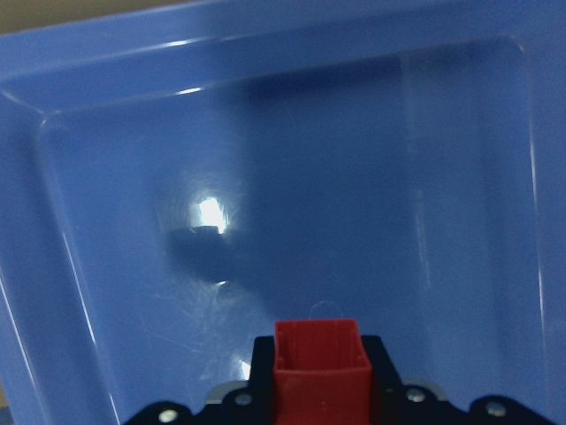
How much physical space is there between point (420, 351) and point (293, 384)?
0.336 ft

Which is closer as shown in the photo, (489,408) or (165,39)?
(489,408)

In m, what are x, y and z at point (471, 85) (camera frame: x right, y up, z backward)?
(0.081, 0.056, -0.178)

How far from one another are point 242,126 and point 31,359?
5.00 inches

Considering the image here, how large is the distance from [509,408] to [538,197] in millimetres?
115

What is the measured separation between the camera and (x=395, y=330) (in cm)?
19.7

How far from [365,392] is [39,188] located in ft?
0.492

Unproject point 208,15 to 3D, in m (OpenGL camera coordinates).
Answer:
(-0.028, 0.071, -0.147)

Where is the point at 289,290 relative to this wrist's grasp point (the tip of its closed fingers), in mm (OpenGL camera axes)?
(-10, 22, -31)

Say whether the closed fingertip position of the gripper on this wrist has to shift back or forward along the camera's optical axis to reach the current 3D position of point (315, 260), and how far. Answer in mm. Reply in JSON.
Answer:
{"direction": "forward", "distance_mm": 29}

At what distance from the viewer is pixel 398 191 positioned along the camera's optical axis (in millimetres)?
185

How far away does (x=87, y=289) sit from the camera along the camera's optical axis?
184 mm

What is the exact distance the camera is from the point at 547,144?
0.180 meters

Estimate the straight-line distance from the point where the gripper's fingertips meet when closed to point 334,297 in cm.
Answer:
3.9

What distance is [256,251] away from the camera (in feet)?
0.612

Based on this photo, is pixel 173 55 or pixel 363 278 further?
pixel 363 278

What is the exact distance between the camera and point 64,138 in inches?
6.76

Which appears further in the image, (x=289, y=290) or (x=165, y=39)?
(x=289, y=290)

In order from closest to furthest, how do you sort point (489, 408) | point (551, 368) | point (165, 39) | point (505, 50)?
point (489, 408)
point (165, 39)
point (505, 50)
point (551, 368)

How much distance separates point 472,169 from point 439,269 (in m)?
0.048

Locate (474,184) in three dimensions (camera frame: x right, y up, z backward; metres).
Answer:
(0.086, 0.013, -0.186)

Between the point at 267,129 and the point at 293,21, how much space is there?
1.79 inches

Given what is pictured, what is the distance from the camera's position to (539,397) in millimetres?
206

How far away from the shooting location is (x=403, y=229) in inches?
7.43

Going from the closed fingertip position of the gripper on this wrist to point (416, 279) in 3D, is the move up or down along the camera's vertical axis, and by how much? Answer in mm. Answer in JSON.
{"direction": "up", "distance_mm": 27}

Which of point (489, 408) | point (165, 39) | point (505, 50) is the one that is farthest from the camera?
point (505, 50)

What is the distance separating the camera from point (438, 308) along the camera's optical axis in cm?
19.6
